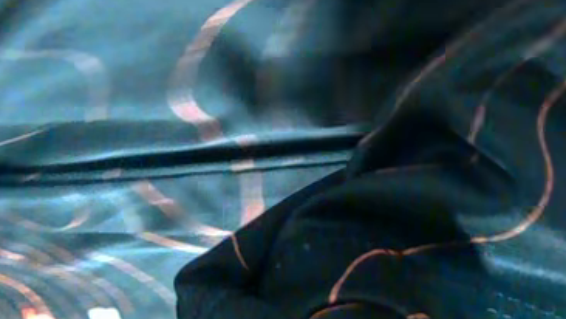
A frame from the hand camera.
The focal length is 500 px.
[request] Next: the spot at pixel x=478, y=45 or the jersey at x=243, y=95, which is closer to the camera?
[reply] The spot at pixel x=478, y=45.
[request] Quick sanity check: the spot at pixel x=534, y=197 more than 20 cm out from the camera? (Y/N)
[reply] N.
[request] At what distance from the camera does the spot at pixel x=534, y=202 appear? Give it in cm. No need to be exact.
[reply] ~10 cm.
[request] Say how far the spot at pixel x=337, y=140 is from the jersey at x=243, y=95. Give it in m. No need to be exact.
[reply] ~0.03 m.
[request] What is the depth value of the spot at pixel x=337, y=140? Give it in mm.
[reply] ~141 mm.
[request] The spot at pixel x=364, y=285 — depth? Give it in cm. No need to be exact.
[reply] ~9 cm.
